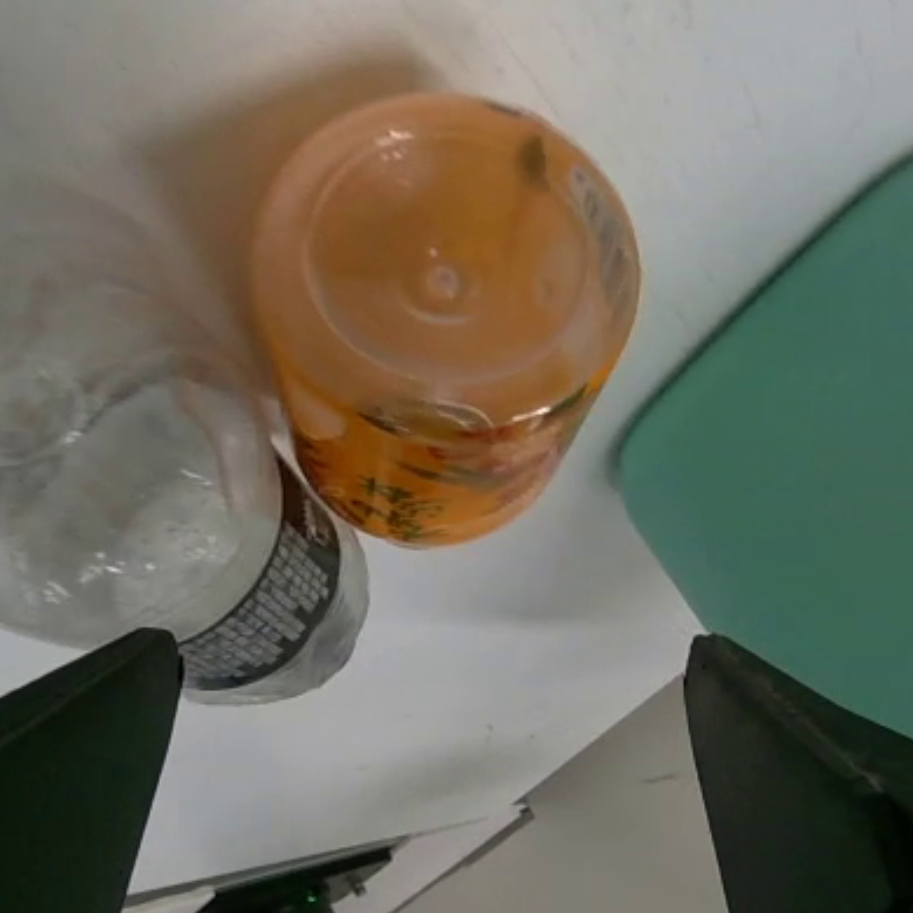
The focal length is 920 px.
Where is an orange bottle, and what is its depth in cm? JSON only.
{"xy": [448, 256], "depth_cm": 14.8}
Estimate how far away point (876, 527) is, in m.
0.274
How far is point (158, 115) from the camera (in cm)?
15.1
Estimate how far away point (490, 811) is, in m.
0.811
